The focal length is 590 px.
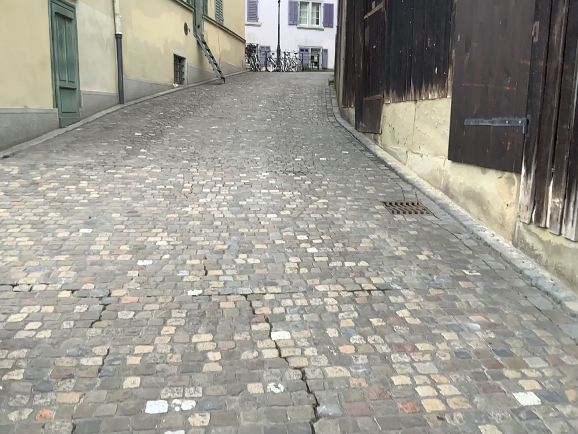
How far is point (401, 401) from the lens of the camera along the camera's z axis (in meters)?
2.47

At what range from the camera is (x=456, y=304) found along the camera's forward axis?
3446 mm

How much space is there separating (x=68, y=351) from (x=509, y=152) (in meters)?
3.38

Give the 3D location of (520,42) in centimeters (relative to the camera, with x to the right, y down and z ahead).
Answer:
(167, -126, 429)

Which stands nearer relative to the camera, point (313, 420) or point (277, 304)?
point (313, 420)

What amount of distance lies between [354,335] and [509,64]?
260cm

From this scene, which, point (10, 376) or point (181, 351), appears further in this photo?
point (181, 351)

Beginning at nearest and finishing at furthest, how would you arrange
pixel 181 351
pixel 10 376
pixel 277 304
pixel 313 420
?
pixel 313 420 → pixel 10 376 → pixel 181 351 → pixel 277 304

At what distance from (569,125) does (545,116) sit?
0.31 meters

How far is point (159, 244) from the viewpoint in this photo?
4369mm

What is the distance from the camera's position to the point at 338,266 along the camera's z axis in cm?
404

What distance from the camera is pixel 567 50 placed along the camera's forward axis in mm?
3679

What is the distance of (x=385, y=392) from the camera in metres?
2.52

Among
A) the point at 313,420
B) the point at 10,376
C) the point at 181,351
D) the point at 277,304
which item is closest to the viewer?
the point at 313,420

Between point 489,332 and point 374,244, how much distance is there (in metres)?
1.52

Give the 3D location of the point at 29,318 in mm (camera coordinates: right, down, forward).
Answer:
(-1373, 537, 3068)

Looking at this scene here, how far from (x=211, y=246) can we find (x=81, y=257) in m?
0.92

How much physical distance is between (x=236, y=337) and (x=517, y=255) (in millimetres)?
2365

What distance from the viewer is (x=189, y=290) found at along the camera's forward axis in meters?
3.55

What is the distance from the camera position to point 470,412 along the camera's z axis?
2404 mm

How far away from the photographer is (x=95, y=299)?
11.0ft

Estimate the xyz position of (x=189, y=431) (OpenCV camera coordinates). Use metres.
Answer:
(-0.38, 0.82, 2.22)
